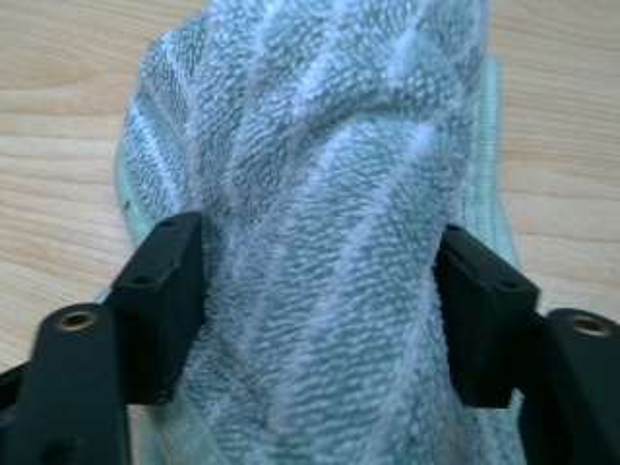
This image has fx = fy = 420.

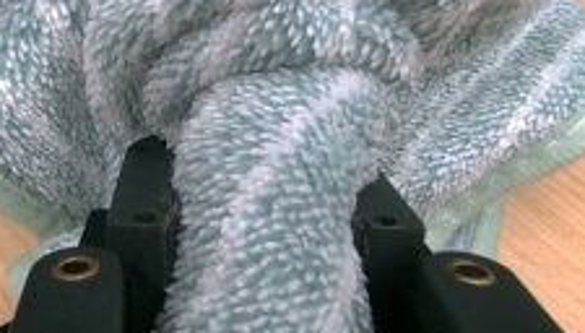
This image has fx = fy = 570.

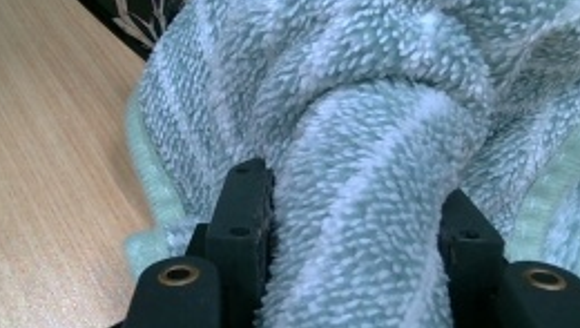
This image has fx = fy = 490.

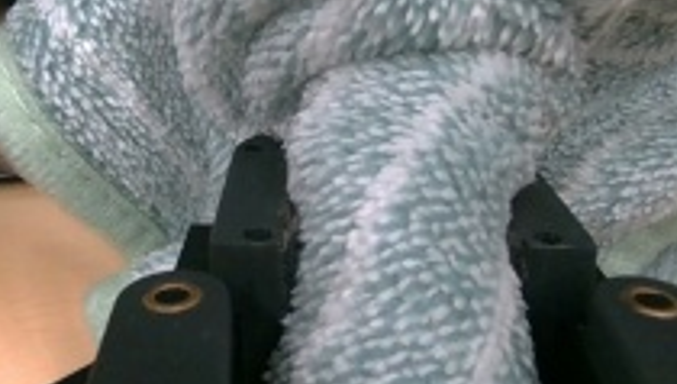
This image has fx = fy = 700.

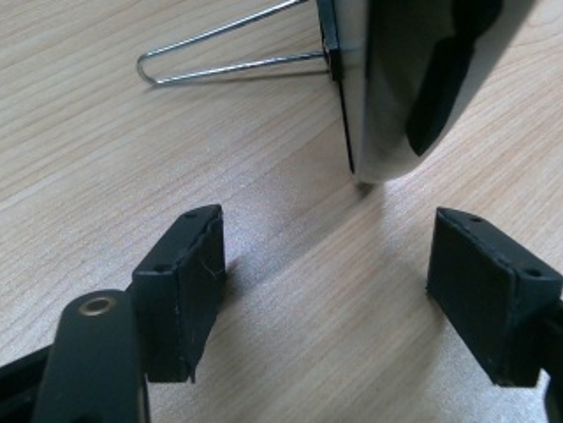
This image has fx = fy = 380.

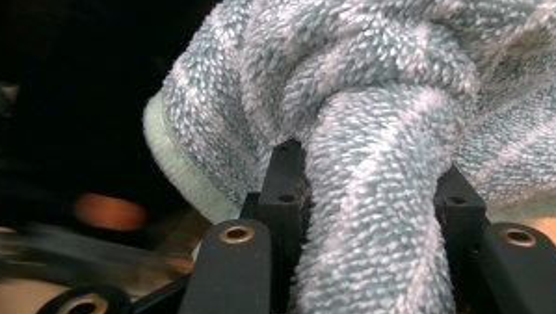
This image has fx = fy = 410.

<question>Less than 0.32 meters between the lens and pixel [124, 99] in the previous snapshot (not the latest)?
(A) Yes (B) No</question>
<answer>(A)</answer>
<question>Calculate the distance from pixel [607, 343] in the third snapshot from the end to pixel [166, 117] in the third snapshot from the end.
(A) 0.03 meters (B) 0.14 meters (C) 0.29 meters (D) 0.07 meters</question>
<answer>(D)</answer>
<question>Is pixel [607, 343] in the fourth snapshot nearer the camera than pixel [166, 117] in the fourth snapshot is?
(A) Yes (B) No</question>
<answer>(A)</answer>
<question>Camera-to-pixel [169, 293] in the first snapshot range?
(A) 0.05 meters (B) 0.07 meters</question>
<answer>(B)</answer>
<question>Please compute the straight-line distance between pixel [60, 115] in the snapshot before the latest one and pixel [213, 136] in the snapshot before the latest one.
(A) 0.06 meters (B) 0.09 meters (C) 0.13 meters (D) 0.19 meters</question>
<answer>(A)</answer>
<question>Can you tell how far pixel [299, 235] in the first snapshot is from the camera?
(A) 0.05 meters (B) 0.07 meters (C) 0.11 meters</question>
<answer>(B)</answer>
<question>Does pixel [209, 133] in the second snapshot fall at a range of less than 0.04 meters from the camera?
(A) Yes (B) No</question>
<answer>(B)</answer>
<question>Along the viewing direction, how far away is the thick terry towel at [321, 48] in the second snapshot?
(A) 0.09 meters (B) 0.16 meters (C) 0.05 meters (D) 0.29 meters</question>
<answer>(A)</answer>
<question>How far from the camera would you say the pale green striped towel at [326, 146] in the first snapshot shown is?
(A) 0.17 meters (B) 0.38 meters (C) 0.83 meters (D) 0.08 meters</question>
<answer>(D)</answer>
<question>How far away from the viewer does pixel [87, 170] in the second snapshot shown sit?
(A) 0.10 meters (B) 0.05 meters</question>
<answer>(A)</answer>
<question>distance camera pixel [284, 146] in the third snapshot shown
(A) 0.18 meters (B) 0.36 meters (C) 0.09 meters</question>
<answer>(C)</answer>
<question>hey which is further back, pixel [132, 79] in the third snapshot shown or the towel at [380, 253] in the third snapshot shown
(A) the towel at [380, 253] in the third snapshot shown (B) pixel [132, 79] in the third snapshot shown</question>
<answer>(B)</answer>
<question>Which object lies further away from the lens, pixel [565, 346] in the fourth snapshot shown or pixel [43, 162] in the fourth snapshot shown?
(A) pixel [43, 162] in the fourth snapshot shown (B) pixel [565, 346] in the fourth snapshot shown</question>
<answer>(A)</answer>
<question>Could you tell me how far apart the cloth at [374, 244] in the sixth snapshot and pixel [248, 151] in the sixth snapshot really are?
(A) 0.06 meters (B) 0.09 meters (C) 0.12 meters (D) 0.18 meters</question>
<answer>(A)</answer>
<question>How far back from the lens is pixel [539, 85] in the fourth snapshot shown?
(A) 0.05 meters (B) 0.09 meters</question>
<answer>(B)</answer>
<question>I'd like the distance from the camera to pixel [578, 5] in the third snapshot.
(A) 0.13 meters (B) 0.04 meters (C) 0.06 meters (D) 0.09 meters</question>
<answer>(D)</answer>
